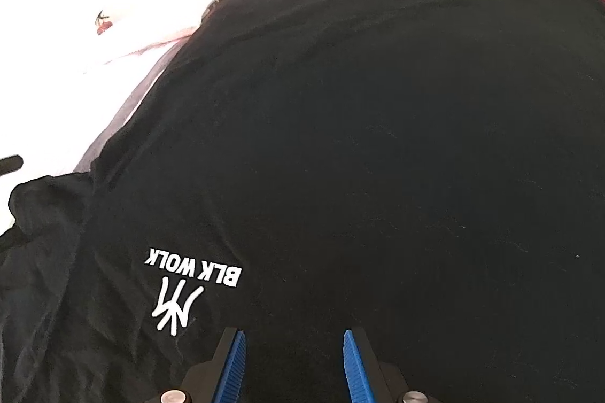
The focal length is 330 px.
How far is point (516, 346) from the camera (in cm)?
12.3
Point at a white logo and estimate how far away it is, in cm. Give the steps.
Pixel: (172, 310)
Edge pixels: (166, 323), (185, 279)
Apparent span = sqrt((185 - 166)^2 + (323 - 279)^2) = 48 px
Real span ≈ 2.8 cm
Depth = focal length * real span / apparent span = 330 * 2.8 / 48 = 19.2 cm
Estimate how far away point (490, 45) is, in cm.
21.3
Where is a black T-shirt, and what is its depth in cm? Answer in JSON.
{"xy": [439, 154], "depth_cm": 17.9}
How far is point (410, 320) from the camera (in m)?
0.144
